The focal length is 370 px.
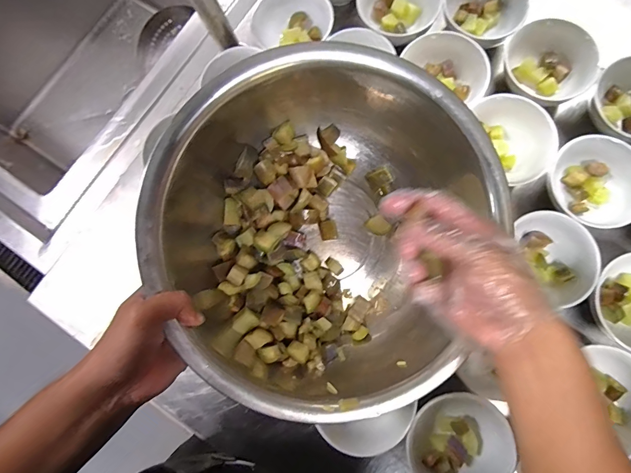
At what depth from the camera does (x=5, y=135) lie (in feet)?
3.178

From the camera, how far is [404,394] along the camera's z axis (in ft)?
1.105

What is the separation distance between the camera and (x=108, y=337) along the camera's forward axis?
0.301 metres

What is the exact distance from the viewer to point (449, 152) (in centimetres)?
35.7

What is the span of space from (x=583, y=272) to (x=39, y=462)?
22.21 inches

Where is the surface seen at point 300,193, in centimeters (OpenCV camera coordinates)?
(-1.5, -4.7, 40.7)

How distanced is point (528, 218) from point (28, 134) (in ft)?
3.772

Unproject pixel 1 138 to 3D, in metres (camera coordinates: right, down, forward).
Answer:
(-0.753, -0.237, 0.966)

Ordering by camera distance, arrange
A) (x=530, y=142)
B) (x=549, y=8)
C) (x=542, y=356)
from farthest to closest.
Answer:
(x=549, y=8), (x=530, y=142), (x=542, y=356)

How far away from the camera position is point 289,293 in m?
0.401

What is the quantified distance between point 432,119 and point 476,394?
30.9 cm

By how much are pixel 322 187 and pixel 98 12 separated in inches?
40.31

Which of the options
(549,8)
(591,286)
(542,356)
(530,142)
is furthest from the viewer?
(549,8)

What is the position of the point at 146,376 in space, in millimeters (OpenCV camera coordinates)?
(-136, 113, 312)

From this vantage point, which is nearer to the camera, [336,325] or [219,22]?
[336,325]

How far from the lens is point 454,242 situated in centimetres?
25.5

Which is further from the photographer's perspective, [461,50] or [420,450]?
[461,50]

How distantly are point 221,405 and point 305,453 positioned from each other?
12.7 cm

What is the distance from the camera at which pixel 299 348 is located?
1.227 feet

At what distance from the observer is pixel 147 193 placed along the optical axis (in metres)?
0.322

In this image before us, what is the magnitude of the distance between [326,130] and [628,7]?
54.3 cm

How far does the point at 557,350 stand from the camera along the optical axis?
0.793 feet
